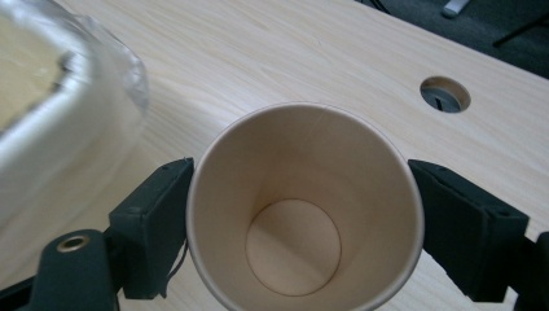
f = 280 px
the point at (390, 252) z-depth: 3.3 in.
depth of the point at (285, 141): 4.2 in.
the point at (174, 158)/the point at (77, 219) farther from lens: The point at (174, 158).
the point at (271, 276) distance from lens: 5.4 in.
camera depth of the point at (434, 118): 10.7 in.
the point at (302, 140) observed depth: 4.2 in.
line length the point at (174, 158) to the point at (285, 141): 6.7 in.
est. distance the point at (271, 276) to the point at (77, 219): 3.6 in.
